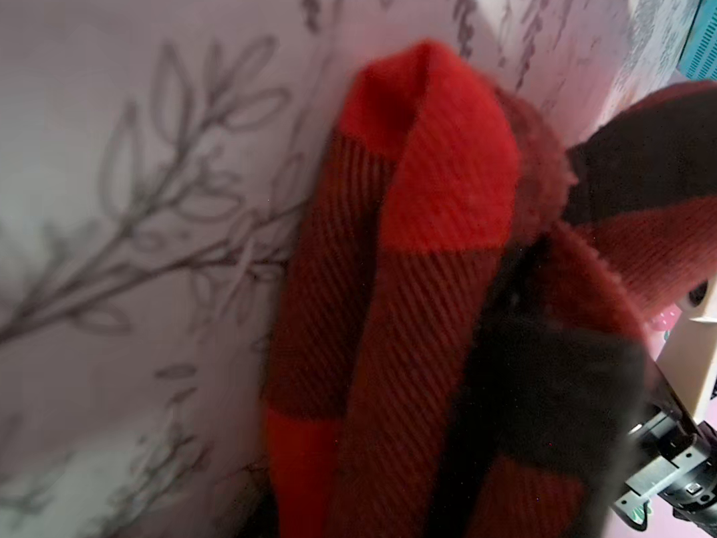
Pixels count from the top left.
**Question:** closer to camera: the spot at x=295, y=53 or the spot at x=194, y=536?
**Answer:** The spot at x=295, y=53.

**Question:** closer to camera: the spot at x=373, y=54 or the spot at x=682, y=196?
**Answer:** The spot at x=373, y=54.

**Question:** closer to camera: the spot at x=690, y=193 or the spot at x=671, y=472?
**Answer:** The spot at x=690, y=193.

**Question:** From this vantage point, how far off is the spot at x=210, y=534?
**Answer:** 0.08 m.

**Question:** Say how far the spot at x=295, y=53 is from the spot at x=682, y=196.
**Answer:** 0.07 m.

